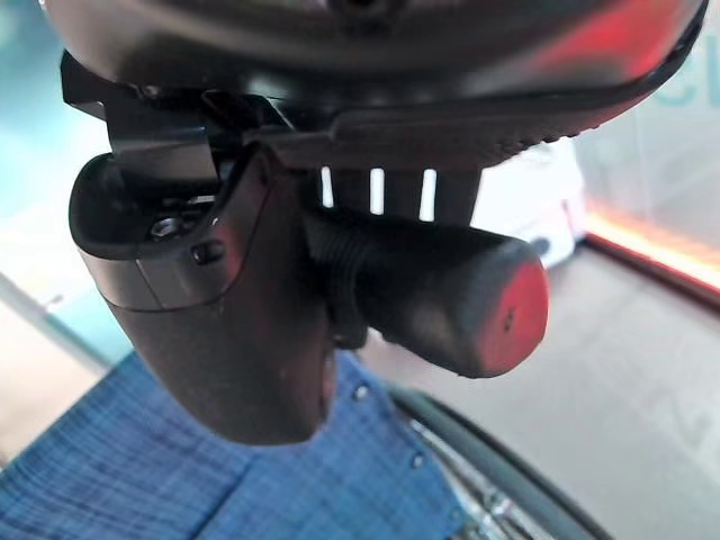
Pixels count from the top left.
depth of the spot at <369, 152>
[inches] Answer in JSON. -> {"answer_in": 2.7}
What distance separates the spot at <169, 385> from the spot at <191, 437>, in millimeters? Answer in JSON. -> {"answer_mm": 122}
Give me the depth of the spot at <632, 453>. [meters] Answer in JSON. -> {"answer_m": 0.597}
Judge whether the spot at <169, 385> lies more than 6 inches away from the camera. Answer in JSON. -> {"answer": false}
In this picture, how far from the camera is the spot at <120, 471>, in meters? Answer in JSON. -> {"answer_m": 0.149}
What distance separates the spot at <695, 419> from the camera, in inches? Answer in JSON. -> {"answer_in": 23.0}
